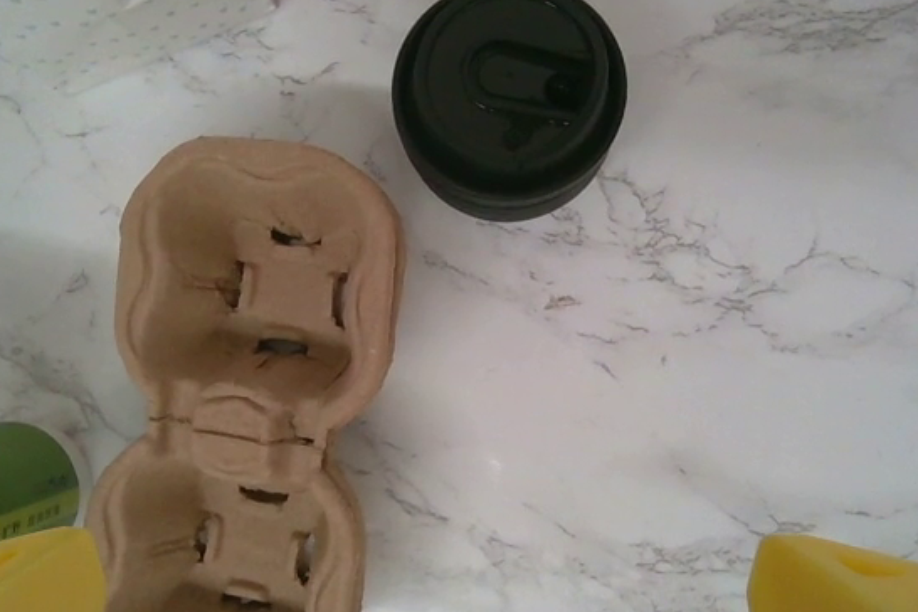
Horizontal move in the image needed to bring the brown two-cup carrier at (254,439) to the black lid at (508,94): right.
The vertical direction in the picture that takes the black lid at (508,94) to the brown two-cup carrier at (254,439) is down.
